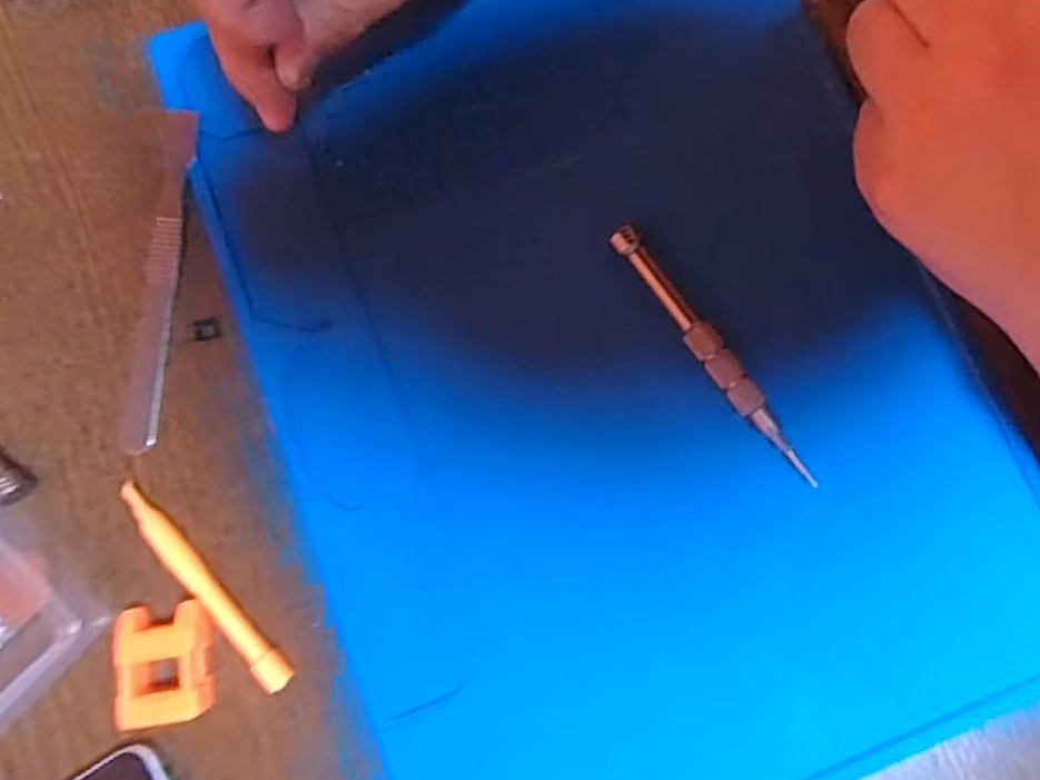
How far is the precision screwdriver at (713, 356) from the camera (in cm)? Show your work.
Edges: (619, 229), (812, 487)
Real size parallel to the image plane ≈ 10.8 cm
Size in the image = √((812 - 619)² + (487 - 229)²) = 322 px
Focal length ≈ 800 px
Depth = focal length · real size / size in the image = 800 · 10.8 / 322 = 26.8 cm
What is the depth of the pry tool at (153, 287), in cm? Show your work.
Edges: (184, 111), (136, 459)
Real size parallel to the image plane ≈ 12.3 cm
Size in the image = √((184 - 136)² + (459 - 111)²) = 351 px
Depth = focal length · real size / size in the image = 800 · 12.3 / 351 = 28.0 cm
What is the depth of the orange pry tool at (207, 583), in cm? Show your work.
Edges: (121, 487), (284, 687)
Real size parallel to the image plane ≈ 8.3 cm
Size in the image = √((284 - 121)² + (687 - 487)²) = 258 px
Depth = focal length · real size / size in the image = 800 · 8.3 / 258 = 25.7 cm
